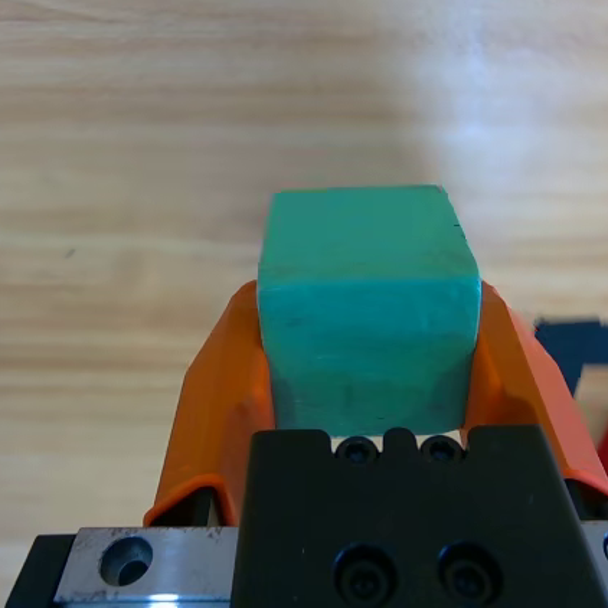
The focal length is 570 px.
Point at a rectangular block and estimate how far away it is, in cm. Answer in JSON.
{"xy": [370, 283], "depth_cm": 10.3}
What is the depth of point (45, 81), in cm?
14.7
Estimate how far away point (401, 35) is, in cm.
14.0
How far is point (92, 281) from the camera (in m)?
0.179
